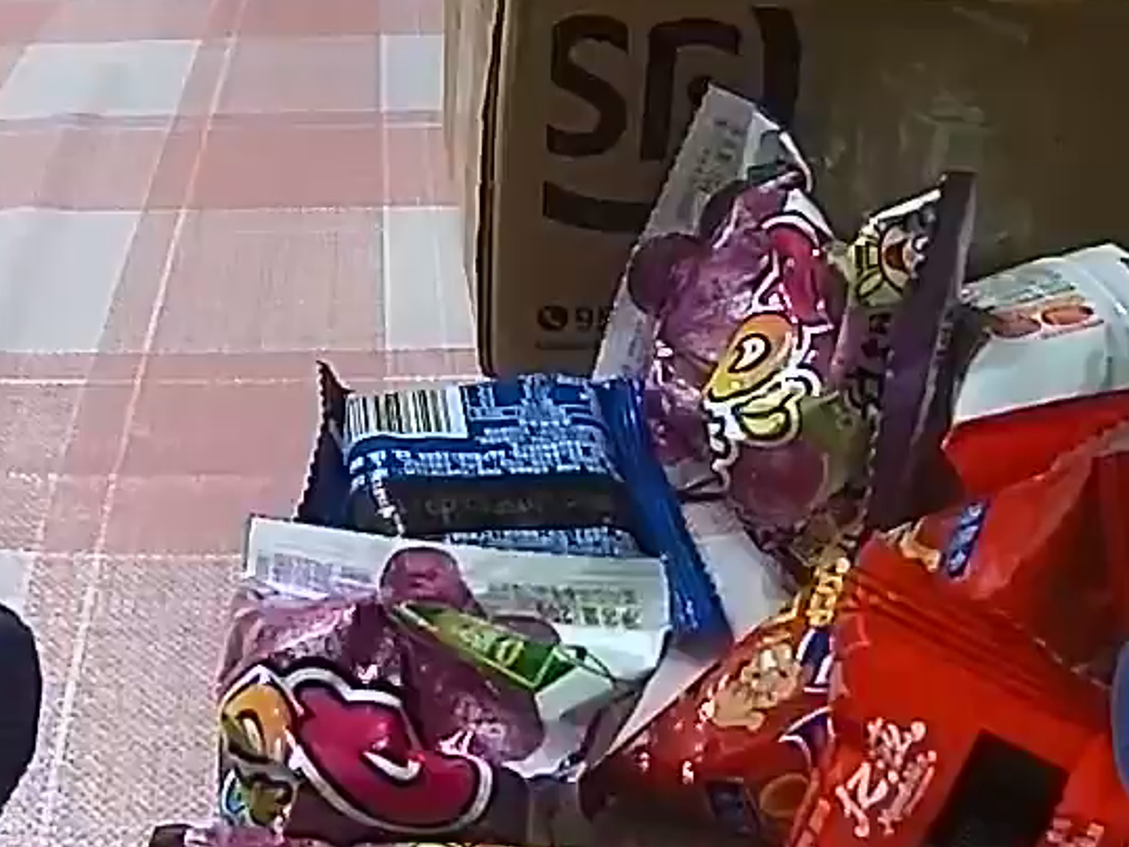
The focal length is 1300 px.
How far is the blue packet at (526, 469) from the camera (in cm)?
28.5
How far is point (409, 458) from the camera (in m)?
0.273
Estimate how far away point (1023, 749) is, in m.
0.156
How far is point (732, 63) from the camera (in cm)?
31.2
